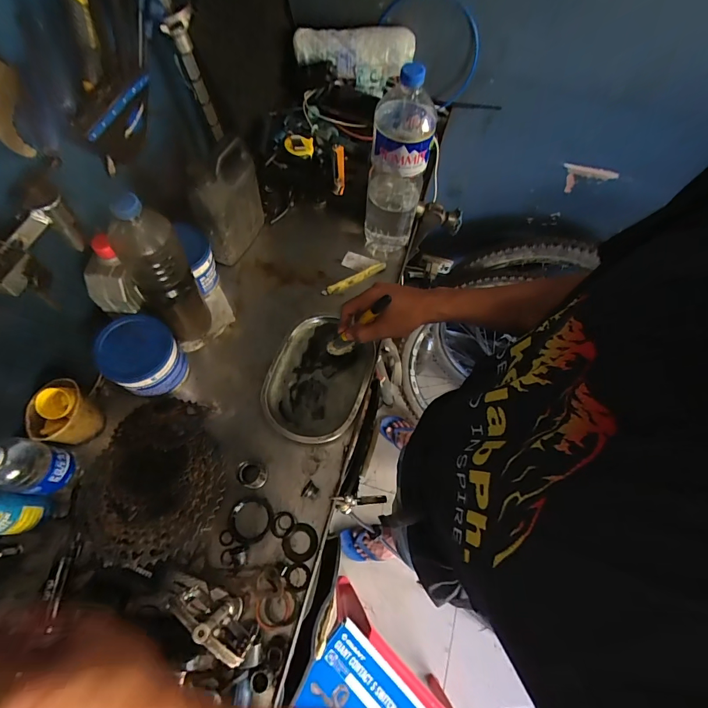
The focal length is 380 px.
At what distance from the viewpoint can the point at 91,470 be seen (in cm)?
54.3

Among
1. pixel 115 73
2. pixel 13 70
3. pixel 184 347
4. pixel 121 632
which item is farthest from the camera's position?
pixel 184 347

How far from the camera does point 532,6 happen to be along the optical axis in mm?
694

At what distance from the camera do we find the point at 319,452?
58.0 centimetres

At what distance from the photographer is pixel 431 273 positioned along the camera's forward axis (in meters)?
1.39

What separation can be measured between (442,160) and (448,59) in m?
0.21

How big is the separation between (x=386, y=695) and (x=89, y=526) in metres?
0.65

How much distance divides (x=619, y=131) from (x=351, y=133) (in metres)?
0.60

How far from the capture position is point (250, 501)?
0.55 meters

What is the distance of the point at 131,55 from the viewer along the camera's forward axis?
0.45 metres

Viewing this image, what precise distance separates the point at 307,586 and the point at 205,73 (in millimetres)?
780

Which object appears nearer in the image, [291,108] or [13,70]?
[13,70]

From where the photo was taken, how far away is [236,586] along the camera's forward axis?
0.49m

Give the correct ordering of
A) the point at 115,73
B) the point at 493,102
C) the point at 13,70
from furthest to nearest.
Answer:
the point at 493,102 → the point at 115,73 → the point at 13,70

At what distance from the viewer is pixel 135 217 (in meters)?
0.43

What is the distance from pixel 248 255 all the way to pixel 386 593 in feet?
3.84

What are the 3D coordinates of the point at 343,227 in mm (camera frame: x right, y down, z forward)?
(-21, -250, 748)

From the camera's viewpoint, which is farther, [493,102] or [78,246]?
[493,102]

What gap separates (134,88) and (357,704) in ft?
3.55

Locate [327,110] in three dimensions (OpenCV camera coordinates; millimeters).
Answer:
(-55, -507, 786)

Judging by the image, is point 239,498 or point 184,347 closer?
point 239,498

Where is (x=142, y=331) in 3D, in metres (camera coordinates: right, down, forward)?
(-0.308, -0.033, 0.550)

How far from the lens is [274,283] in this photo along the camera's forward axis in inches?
27.77
